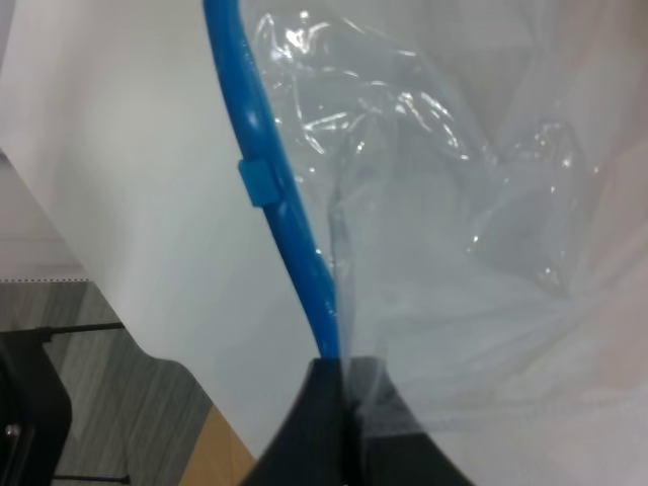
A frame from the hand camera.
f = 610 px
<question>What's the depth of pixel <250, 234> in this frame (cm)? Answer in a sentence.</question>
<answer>From where the picture was taken, pixel <250, 234> is about 35.0 centimetres away.</answer>
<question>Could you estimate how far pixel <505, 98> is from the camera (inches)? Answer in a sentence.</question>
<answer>Pixel <505, 98> sits 9.9 inches from the camera.</answer>
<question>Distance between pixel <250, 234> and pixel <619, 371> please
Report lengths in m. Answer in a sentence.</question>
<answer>As the crow flies, pixel <250, 234> to pixel <619, 371> is 0.204 metres.</answer>
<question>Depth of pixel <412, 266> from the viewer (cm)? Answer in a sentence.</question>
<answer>The distance from the camera to pixel <412, 266> is 26.9 centimetres.</answer>
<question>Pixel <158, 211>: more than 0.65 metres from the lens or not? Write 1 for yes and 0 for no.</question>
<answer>0</answer>
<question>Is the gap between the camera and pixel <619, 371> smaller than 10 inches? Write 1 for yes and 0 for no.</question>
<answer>1</answer>
